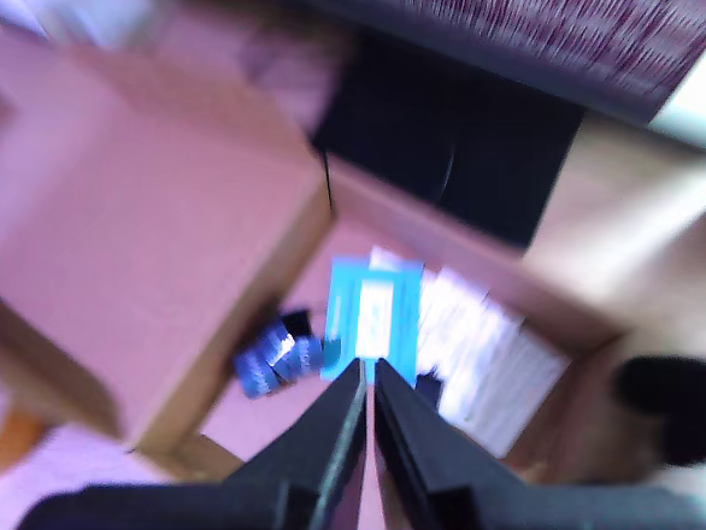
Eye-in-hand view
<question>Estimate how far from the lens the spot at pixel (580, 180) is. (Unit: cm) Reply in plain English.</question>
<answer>In camera coordinates, the spot at pixel (580, 180) has a depth of 42.8cm.</answer>
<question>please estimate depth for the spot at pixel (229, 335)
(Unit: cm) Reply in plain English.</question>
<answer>From the viewpoint of this photo, the spot at pixel (229, 335) is 34.2cm away.</answer>
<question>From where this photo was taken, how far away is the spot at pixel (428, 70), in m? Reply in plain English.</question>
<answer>The depth of the spot at pixel (428, 70) is 0.459m.</answer>
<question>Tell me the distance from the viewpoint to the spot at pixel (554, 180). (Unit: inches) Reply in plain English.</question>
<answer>The spot at pixel (554, 180) sits 16.6in from the camera.</answer>
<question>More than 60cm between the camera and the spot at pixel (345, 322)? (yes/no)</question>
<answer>No.</answer>
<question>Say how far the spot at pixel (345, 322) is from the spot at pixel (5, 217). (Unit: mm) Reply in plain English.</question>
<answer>The direct distance between the spot at pixel (345, 322) and the spot at pixel (5, 217) works out to 254mm.</answer>
